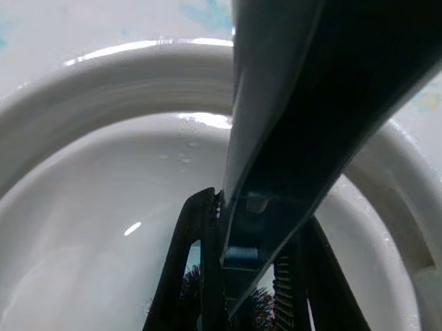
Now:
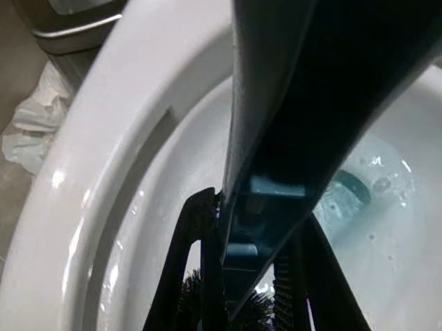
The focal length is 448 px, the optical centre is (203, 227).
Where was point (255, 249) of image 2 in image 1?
on the gripper
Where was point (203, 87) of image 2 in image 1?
out of view
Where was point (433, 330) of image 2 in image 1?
out of view
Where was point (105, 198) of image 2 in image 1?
out of view
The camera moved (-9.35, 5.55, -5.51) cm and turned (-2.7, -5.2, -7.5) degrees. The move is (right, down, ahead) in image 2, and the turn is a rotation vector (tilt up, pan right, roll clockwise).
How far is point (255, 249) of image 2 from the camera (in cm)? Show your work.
Match in image 1: it moves with the camera, so can't triangulate
Depth ≈ 9.4 cm
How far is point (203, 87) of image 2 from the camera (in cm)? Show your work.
Match in image 1: out of view, so can't triangulate
Depth ≈ 31.9 cm
